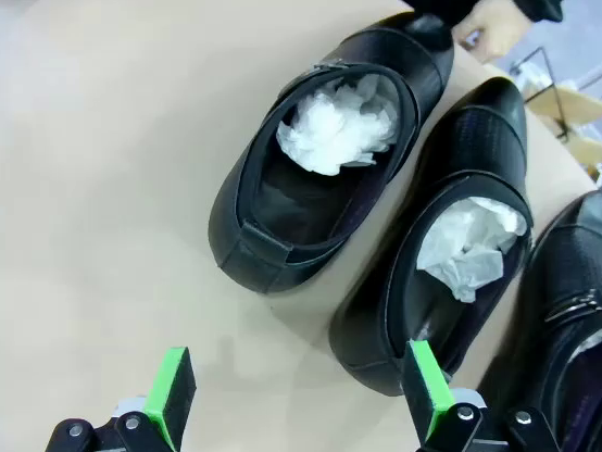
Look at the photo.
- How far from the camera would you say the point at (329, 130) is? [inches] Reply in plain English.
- The depth of the point at (329, 130) is 8.6 in.
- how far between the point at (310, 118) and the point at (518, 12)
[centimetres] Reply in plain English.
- The point at (310, 118) and the point at (518, 12) sit about 40.5 cm from each other.
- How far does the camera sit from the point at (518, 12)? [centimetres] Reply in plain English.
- From the viewpoint of this photo, the point at (518, 12) is 40.9 cm away.
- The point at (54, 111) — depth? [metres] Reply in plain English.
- The point at (54, 111) sits 0.254 m from the camera.
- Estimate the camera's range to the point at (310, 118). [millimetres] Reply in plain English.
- The point at (310, 118) lies at roughly 218 mm from the camera.
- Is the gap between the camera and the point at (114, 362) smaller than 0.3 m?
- yes
